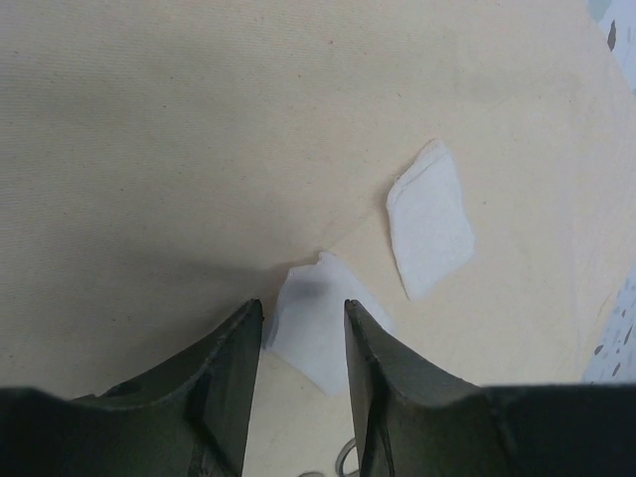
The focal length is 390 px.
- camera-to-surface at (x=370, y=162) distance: 6.3 in
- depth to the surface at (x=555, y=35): 8.0 in
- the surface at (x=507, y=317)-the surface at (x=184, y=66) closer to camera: The surface at (x=184, y=66)
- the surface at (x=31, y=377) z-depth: 4.4 in
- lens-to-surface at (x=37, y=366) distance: 4.4 in
